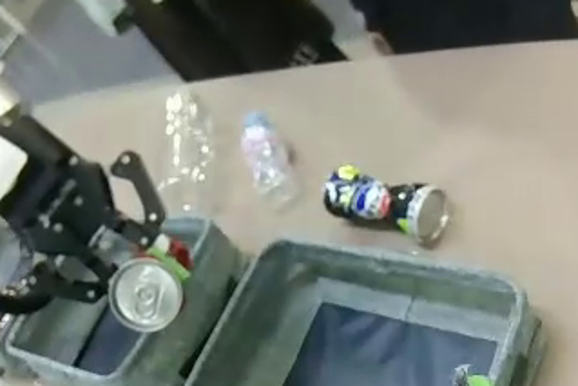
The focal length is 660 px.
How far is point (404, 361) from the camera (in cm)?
58.7
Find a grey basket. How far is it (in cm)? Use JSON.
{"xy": [238, 379], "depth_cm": 66.2}
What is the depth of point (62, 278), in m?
0.500
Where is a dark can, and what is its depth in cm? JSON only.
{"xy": [415, 207], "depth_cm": 61.3}
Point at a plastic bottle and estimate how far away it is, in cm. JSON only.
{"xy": [261, 144], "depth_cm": 82.1}
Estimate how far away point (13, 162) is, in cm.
40.9
